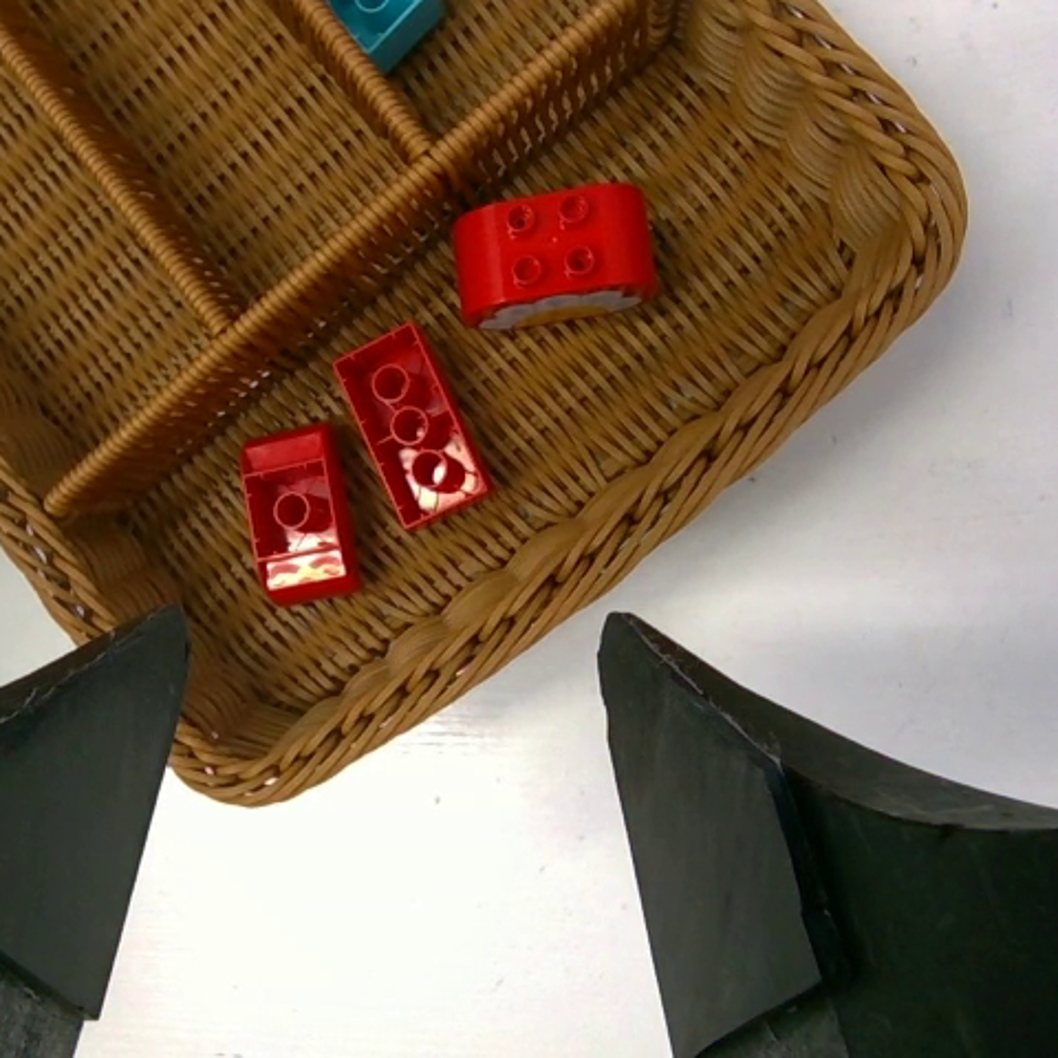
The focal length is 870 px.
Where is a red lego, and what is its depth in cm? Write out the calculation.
Position in the image: (563, 254)
Edge pixels: (459, 271), (650, 240)
Apparent size = √((650 − 459)² + (271 − 240)²) = 193 px
True size ≈ 6.0 cm
Distance = focal length × true size / apparent size = 870 × 6.0 / 193 = 27.0 cm
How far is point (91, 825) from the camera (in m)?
0.109
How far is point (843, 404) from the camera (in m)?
0.293
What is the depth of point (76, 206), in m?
0.339
